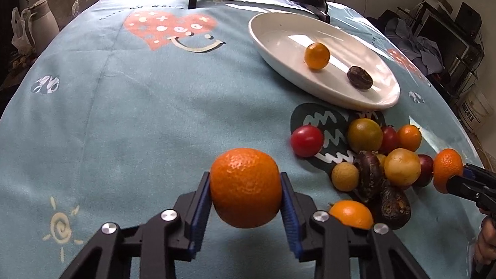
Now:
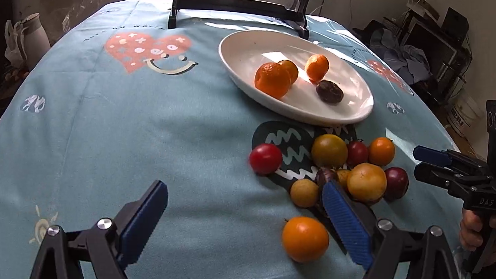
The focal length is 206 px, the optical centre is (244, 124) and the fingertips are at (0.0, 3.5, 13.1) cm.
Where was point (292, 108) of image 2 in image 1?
[330, 91]
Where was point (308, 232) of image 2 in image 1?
[356, 216]
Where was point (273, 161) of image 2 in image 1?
[316, 143]
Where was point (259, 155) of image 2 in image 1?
[302, 137]
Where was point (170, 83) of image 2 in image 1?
[199, 61]
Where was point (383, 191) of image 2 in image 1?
[418, 175]
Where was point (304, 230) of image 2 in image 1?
[350, 213]
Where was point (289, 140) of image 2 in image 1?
[326, 123]
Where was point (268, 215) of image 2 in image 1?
[312, 199]
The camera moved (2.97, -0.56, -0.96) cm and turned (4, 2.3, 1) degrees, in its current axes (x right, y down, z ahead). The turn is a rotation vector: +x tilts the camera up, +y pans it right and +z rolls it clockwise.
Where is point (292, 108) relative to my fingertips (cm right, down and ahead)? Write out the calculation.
In image 1: (330, 91)
Lens distortion: too large to triangulate
Depth ≈ 20.9 cm
Right of the camera = (x - centre x) · depth / focal length = (292 - 244) · 20.9 / 206 = 4.9 cm
Down from the camera = (y - centre y) · depth / focal length = (108 - 124) · 20.9 / 206 = -1.6 cm
Offset = (right, down, depth) - fingertips = (4.9, -1.6, 20.9) - (0.0, 3.5, 13.1) = (4.9, -5.1, 7.8) cm
Between the fingers? no
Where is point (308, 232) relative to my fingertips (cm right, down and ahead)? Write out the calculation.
In image 1: (356, 216)
Lens distortion: too large to triangulate
Depth ≈ 12.6 cm
Right of the camera ≈ 4.5 cm
Down from the camera ≈ 7.7 cm
Offset = (right, down, depth) - fingertips = (4.5, 7.7, 12.6) - (0.0, 3.5, 13.1) = (4.5, 4.2, -0.5) cm
Between the fingers? no
